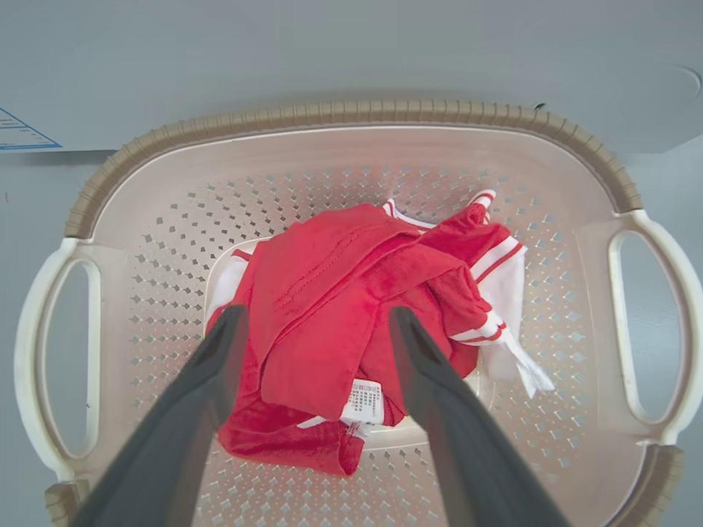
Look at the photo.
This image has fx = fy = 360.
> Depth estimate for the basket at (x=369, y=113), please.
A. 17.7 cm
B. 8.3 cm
A. 17.7 cm
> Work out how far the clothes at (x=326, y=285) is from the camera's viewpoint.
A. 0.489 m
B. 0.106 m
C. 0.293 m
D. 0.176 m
D. 0.176 m
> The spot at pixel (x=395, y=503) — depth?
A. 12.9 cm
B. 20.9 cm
B. 20.9 cm
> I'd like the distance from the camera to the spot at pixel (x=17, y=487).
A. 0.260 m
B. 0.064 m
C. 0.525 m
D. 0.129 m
A. 0.260 m
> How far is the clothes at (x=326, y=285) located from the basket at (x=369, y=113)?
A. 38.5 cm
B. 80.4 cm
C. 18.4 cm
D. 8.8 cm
D. 8.8 cm
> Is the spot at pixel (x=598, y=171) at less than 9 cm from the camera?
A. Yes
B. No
B. No
